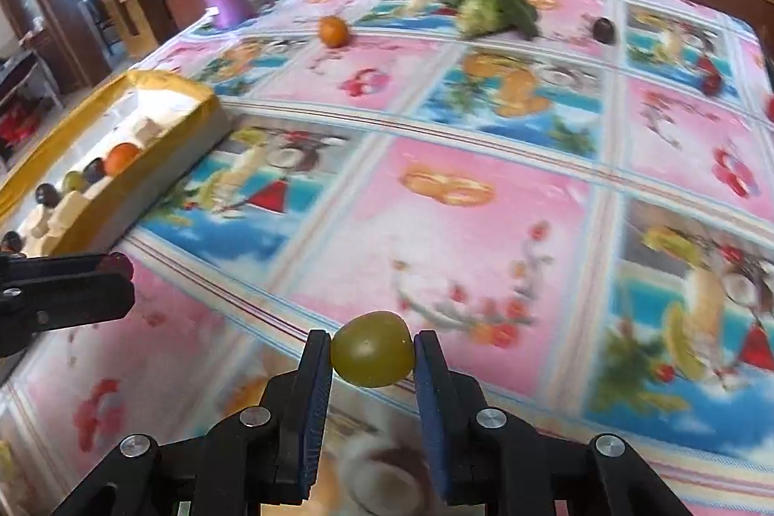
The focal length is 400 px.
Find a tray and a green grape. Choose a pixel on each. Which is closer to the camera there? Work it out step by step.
Tray: at (204, 104), depth ~ 26.3 cm
Green grape: at (373, 349), depth ~ 11.0 cm
Comparison: 11.0 < 26.3
Answer: green grape
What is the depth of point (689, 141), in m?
0.203
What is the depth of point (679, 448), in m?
0.107
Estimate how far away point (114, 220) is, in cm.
23.5
